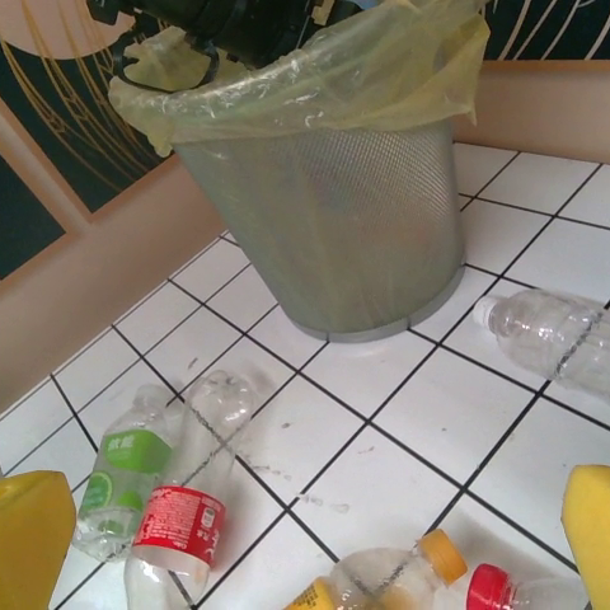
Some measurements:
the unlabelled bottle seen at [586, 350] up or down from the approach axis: Down.
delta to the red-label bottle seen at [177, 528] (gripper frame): Left: 97 millimetres, down: 234 millimetres and forward: 188 millimetres.
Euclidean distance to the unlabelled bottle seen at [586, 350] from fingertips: 331 millimetres.
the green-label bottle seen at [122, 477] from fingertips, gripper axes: Left: 158 millimetres, down: 243 millimetres and forward: 247 millimetres.
